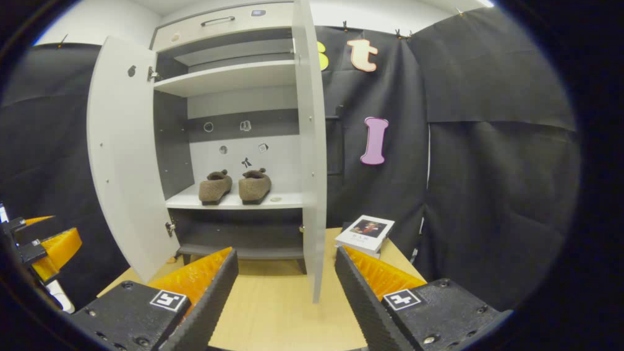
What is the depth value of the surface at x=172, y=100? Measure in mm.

555 mm

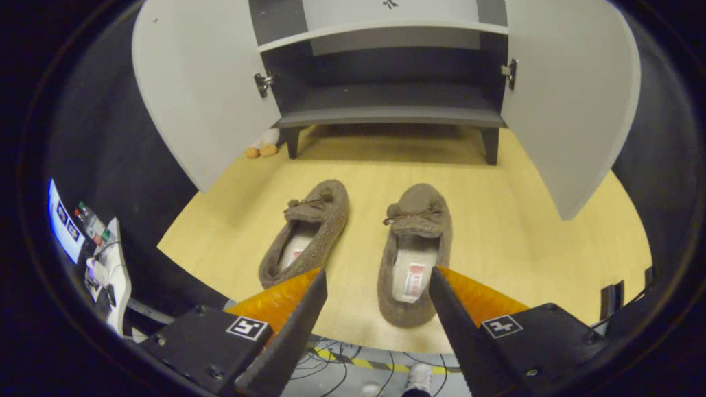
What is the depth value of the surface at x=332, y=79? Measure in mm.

547 mm

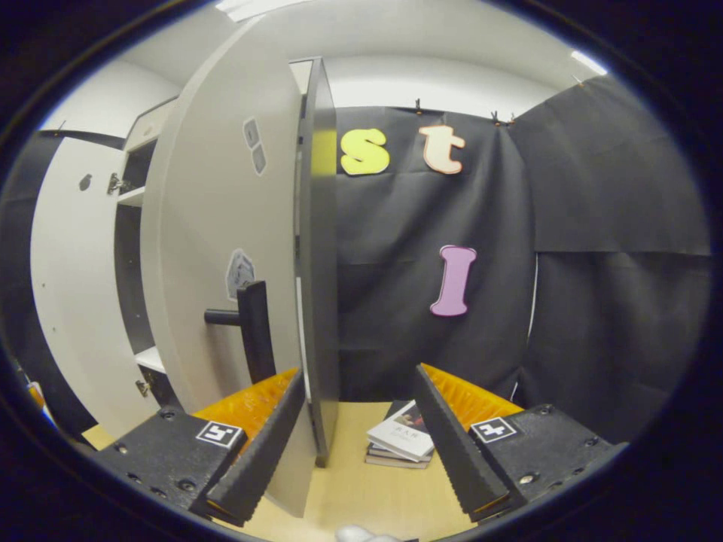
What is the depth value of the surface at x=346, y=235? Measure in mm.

859 mm

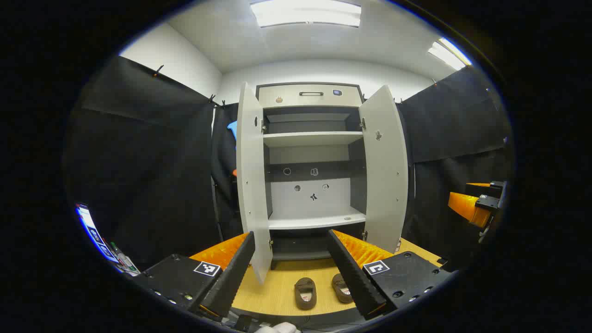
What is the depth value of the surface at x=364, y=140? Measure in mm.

603 mm

